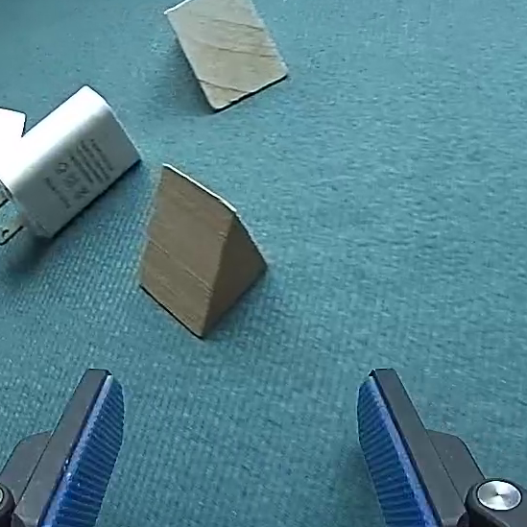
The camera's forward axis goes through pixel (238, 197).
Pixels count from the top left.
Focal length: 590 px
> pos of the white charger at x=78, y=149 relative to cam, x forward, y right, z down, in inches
(7.2, -2.1, -1.0)
